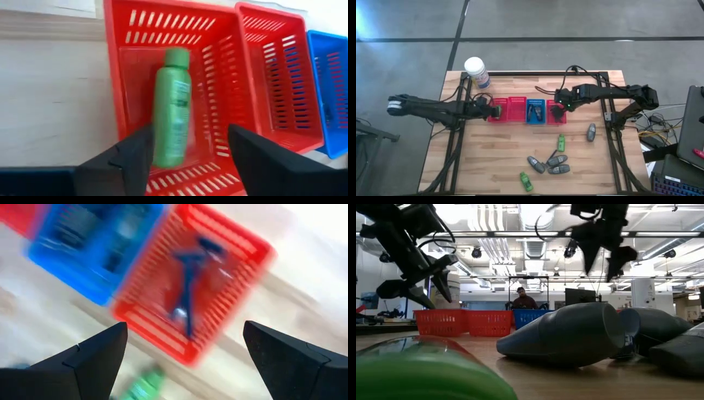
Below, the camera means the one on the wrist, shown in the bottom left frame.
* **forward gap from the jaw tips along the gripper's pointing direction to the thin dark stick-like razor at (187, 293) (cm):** 13
